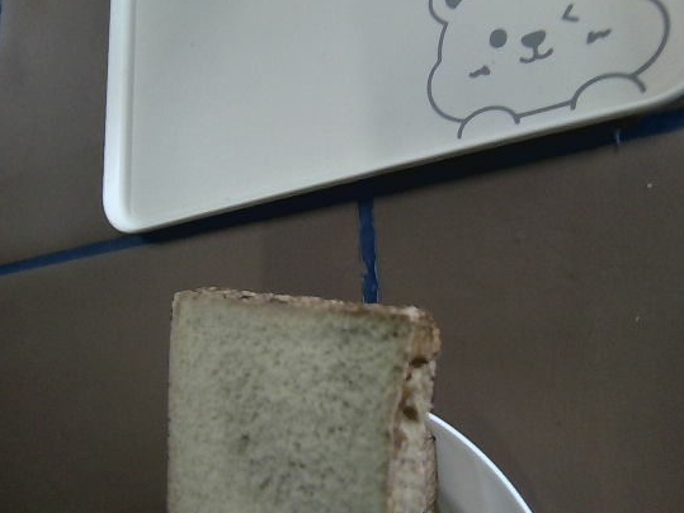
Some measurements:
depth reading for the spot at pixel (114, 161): 18.1 inches
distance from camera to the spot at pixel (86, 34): 20.1 inches
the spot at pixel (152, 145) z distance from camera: 17.5 inches
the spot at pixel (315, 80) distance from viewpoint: 14.3 inches
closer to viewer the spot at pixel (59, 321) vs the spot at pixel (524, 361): the spot at pixel (524, 361)
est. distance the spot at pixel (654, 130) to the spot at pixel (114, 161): 14.8 inches
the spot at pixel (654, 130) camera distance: 10.2 inches
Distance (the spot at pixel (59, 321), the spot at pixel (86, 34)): 10.0 inches
